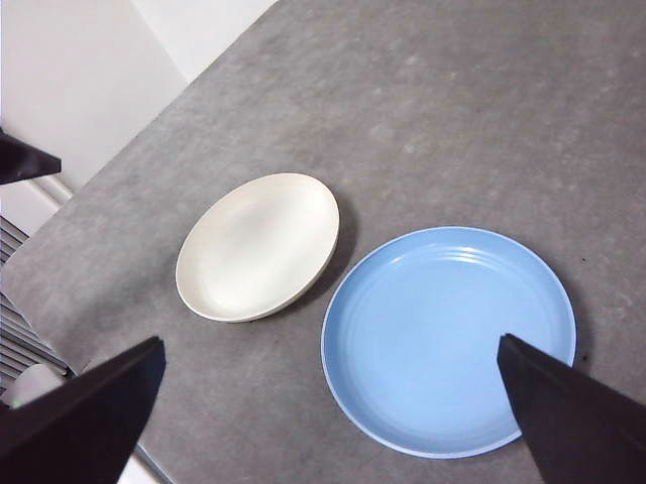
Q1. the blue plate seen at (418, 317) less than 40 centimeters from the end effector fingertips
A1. yep

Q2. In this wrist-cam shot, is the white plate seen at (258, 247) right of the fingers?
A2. nope

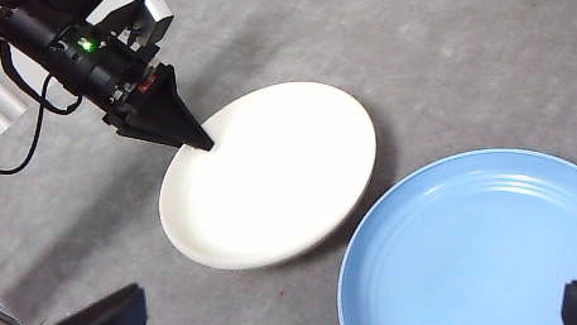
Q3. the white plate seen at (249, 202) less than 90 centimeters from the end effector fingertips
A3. yep

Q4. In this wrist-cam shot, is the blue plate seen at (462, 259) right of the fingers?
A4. yep

